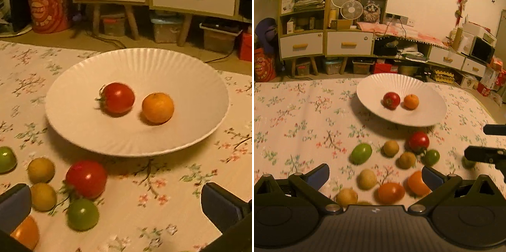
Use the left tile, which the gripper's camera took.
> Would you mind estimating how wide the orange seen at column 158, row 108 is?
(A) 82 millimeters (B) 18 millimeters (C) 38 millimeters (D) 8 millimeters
(C) 38 millimeters
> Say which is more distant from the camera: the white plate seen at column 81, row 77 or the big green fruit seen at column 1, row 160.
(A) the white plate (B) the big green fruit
(A) the white plate
